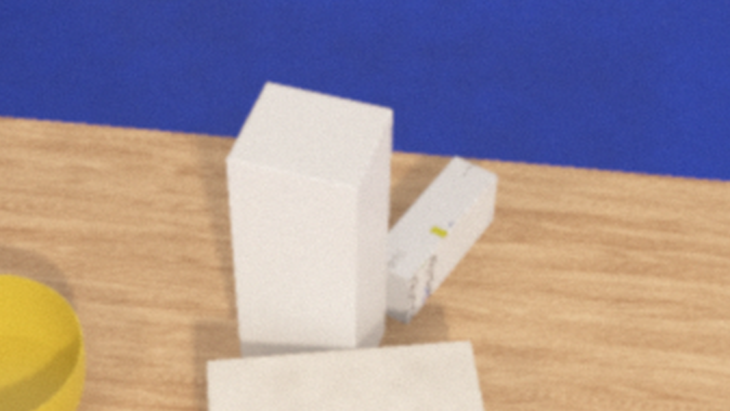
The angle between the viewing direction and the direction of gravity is 45 degrees.
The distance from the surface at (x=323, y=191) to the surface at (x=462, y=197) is 0.265 m.
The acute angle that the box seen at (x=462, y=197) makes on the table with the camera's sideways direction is 57 degrees.
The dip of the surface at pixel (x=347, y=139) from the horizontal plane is 0 degrees.
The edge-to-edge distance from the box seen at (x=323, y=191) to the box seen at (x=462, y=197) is 0.016 m.
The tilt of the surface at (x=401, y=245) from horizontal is 0 degrees.
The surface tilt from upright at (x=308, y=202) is 0 degrees.
